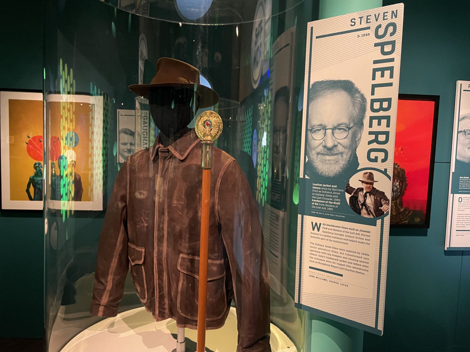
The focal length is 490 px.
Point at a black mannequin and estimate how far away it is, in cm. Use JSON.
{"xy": [172, 110], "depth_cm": 176.7}
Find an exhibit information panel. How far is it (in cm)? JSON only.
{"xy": [347, 165], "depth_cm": 195.8}
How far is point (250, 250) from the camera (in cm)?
183.9
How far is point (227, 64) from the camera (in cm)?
178.2
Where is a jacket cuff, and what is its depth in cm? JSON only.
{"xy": [103, 311], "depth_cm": 190.5}
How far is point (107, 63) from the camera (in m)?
1.816
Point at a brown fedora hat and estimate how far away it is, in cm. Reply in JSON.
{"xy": [177, 79], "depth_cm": 174.0}
